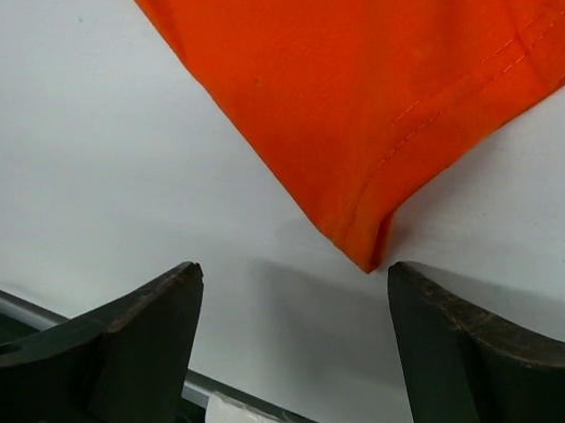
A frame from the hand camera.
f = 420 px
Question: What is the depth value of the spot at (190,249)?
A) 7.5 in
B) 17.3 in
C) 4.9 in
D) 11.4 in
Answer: A

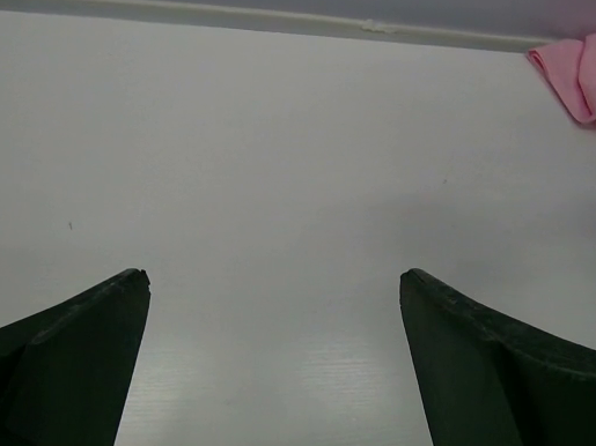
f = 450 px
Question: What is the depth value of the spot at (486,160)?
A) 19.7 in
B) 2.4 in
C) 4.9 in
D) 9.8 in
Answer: A

